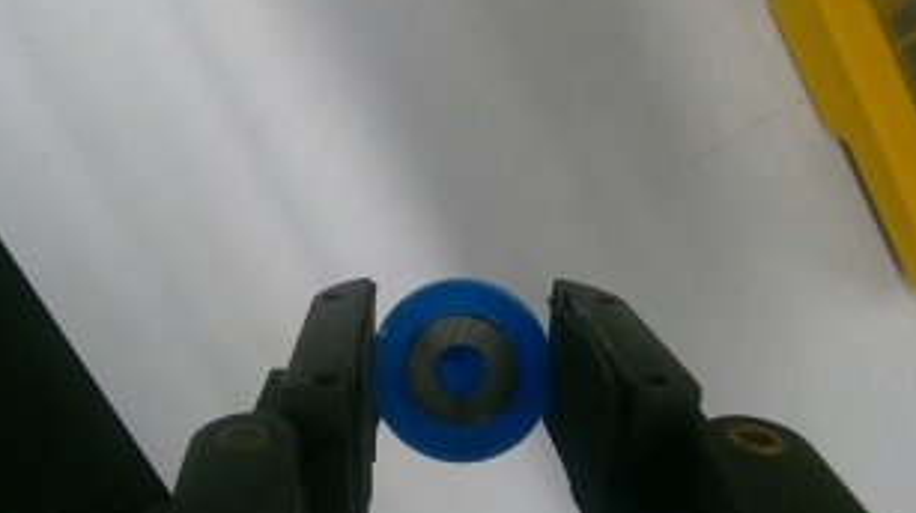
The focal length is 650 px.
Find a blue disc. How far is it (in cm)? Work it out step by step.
Position in the image: (458, 442)
Opposite edges: (460, 278), (460, 460)
Apparent span = 460 - 278 = 182 px
Real span ~ 2.5 cm
Depth = focal length * real span / apparent span = 650 * 2.5 / 182 = 8.9 cm
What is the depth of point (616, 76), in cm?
22.9
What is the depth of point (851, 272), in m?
0.246
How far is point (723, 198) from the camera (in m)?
0.239
